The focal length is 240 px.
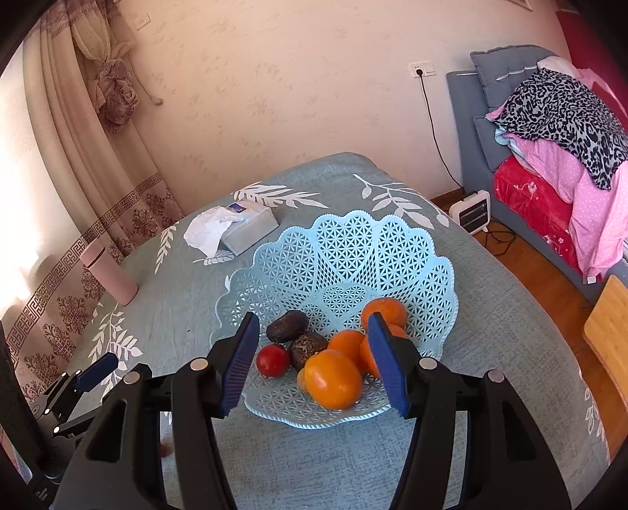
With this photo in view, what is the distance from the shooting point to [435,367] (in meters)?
0.072

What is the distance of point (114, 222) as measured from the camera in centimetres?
63.8

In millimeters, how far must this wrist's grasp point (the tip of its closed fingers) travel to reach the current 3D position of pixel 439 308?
103

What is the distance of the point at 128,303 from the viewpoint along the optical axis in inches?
16.79

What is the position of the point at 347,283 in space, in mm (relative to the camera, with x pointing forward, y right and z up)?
(264, 40, -29)

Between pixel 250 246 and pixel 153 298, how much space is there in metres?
0.221

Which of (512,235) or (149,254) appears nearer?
(149,254)

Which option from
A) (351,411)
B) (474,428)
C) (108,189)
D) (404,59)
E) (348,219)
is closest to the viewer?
(474,428)

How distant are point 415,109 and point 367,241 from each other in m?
1.271

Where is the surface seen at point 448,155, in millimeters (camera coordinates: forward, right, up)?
(1267, 880, 649)

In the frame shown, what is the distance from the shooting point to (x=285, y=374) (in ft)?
0.647

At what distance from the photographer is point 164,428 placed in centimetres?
18.5

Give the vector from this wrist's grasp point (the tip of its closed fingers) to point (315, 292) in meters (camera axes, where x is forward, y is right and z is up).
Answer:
(0.141, 0.004, -0.003)

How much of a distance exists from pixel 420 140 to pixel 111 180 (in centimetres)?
156.4

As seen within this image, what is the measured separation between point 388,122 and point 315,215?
1.057 m

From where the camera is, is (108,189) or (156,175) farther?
(156,175)

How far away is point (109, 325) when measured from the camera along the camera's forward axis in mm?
374

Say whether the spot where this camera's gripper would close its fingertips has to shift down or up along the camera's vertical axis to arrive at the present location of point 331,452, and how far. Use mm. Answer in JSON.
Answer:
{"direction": "down", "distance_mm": 112}

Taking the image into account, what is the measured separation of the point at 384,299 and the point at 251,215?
0.270 m

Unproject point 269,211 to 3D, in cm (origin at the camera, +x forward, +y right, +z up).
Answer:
(39.4, -7.0, 7.6)

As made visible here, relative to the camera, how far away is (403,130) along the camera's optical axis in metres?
1.148

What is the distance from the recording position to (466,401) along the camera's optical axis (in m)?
0.060

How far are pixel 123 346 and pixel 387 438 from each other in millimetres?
435

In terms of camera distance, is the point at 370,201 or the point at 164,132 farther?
the point at 164,132

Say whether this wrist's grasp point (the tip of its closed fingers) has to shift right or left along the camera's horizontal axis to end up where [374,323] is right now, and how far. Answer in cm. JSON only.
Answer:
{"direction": "right", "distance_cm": 2.9}

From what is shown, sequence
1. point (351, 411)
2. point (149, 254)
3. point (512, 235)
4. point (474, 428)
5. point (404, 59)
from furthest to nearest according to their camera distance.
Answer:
point (512, 235) > point (404, 59) > point (149, 254) > point (351, 411) > point (474, 428)

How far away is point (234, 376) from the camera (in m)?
0.079
